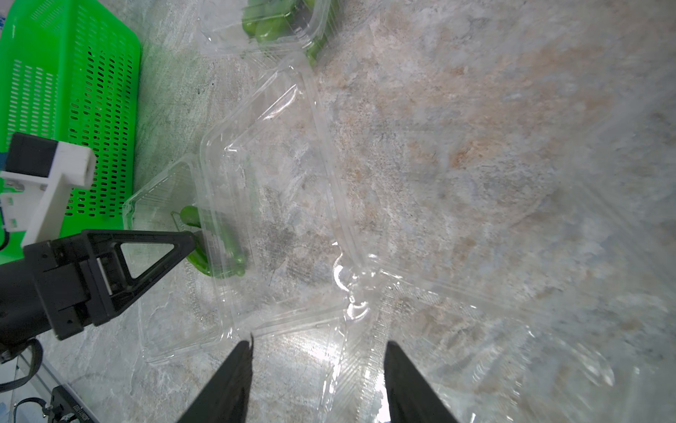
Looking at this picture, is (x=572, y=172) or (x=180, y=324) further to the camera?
(x=180, y=324)

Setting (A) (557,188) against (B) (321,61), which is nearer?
(A) (557,188)

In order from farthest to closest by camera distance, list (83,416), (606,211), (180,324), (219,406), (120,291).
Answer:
(83,416)
(180,324)
(120,291)
(606,211)
(219,406)

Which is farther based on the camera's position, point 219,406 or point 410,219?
point 410,219

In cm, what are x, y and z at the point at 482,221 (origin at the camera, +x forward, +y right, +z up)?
(18.5, 10.3, -0.7)

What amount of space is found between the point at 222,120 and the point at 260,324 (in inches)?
8.88

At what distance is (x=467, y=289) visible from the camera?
0.611 ft

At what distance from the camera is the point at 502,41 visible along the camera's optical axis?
0.619 ft

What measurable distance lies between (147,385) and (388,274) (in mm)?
364

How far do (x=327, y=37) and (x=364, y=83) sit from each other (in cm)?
6.5

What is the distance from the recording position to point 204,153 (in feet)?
0.99

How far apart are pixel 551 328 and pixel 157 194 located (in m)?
0.44

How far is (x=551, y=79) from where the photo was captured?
17.6 cm

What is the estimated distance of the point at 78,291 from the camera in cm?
16.1

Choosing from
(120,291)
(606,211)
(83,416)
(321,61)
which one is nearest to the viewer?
(606,211)

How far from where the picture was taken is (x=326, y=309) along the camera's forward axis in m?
0.23

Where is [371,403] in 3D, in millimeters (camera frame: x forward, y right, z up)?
(209, 27, -150)

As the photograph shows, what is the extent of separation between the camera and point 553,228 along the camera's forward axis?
6.71 inches

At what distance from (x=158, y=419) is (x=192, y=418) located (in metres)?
0.38

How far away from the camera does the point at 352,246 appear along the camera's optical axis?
0.725 ft

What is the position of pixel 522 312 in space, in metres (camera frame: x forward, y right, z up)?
(0.173, 0.122, -0.063)

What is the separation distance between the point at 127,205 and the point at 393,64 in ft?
1.29

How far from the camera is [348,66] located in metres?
0.23
